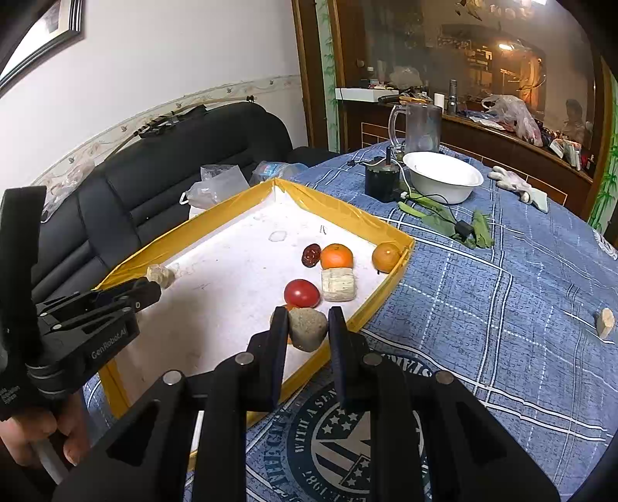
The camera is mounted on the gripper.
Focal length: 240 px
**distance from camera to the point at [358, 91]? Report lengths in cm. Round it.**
83

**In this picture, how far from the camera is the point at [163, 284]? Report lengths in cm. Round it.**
24

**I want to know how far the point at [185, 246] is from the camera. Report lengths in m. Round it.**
0.29

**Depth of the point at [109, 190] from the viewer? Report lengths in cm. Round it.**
64

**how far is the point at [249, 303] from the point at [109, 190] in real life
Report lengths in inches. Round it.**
33

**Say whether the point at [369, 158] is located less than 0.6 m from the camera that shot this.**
yes

